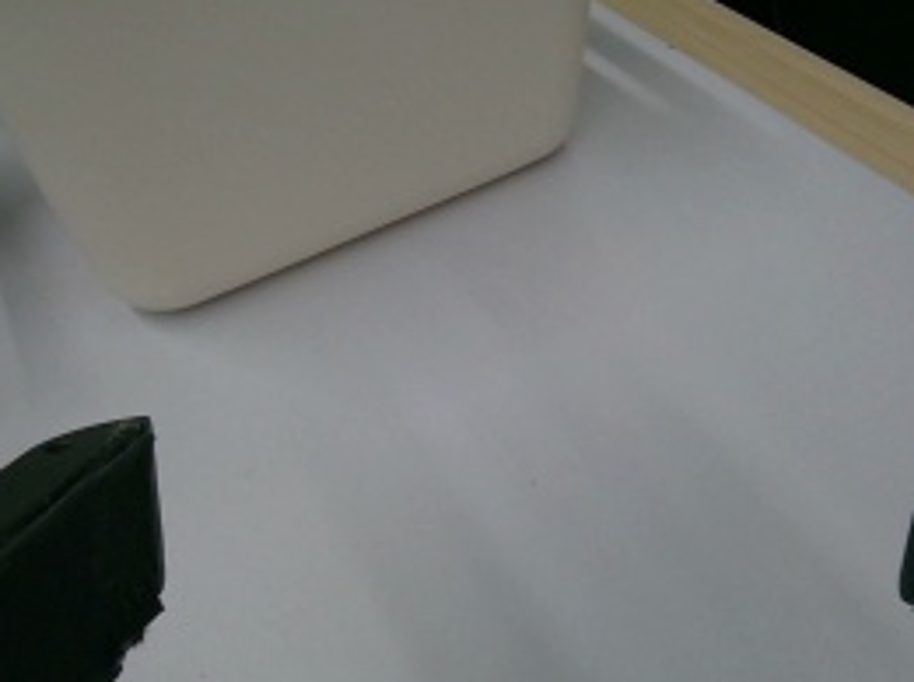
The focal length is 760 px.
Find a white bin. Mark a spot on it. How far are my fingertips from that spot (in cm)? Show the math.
Where the fingertips would meet: at (514, 428), depth ≈ 11.2 cm
White bin: at (246, 110), depth ≈ 27.4 cm
Forward = object depth - fingertip depth = 27.4 - 11.2 = 16.2 cm
Right of the fingertips ≈ -8.4 cm
Down from the fingertips ≈ -10.6 cm
Straight-line distance = sqrt(forward^2 + right^2 + down^2) = sqrt(16.2^2 + (-8.4)^2 + (-10.6)^2) = 21.1 cm
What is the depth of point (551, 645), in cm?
23.4
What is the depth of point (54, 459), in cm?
7.6
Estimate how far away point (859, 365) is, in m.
0.30
